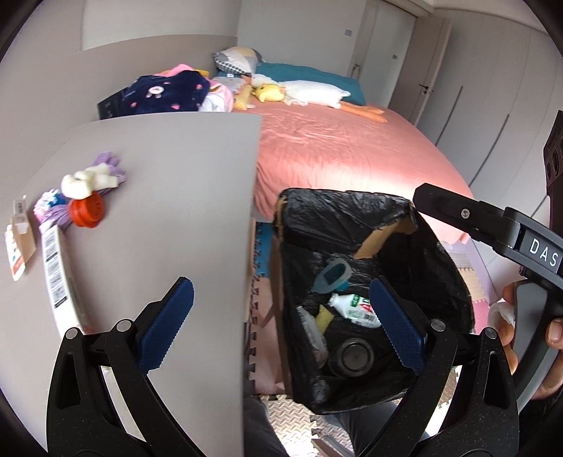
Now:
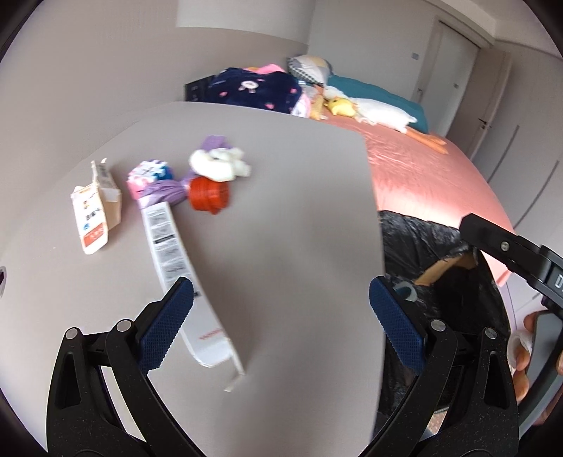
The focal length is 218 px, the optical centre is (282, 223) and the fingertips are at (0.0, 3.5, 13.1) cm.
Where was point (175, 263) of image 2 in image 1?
[56, 275]
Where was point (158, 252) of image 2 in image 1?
[48, 268]
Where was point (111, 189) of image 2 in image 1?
[22, 223]
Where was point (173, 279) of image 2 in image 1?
[54, 288]
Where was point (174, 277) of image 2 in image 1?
[55, 287]
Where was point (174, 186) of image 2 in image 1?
[63, 209]
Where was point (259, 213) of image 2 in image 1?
[126, 219]
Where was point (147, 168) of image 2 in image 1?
[46, 198]
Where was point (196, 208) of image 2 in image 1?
[79, 226]
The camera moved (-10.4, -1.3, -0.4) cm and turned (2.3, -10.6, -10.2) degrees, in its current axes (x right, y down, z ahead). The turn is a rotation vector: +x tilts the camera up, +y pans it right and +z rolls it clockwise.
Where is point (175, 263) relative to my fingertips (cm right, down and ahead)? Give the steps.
In image 1: (56, 275)
Lens distortion: too large to triangulate
Depth ≈ 14.3 cm
Right of the camera ≈ -7.8 cm
Down from the camera ≈ 2.9 cm
Offset = (right, down, depth) - fingertips = (-7.8, 2.9, 14.3) - (0.0, 3.5, 13.1) = (-7.8, -0.6, 1.2) cm
Between the fingers? no
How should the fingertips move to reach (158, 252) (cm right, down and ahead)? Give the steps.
In image 1: (48, 268)
Lens distortion: too large to triangulate
Depth ≈ 14.6 cm
Right of the camera ≈ -9.5 cm
Down from the camera ≈ 2.2 cm
Offset = (right, down, depth) - fingertips = (-9.5, 2.2, 14.6) - (0.0, 3.5, 13.1) = (-9.5, -1.3, 1.5) cm
Between the fingers? no
